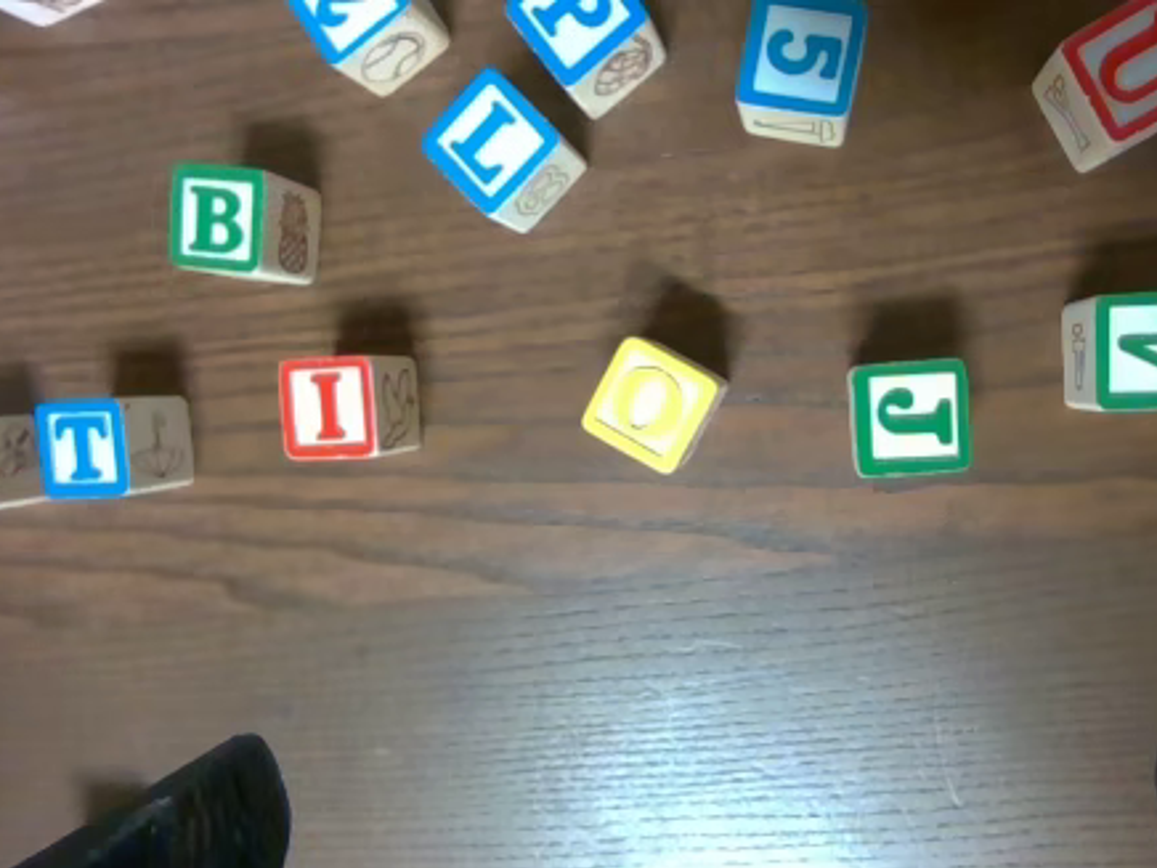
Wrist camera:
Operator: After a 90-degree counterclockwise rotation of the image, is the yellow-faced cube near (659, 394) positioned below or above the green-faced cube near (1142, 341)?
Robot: below
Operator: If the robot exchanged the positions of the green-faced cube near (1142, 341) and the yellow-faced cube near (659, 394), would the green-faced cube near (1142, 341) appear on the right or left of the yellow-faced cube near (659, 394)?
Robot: left
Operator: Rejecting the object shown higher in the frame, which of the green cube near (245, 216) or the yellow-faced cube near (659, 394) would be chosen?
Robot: the yellow-faced cube
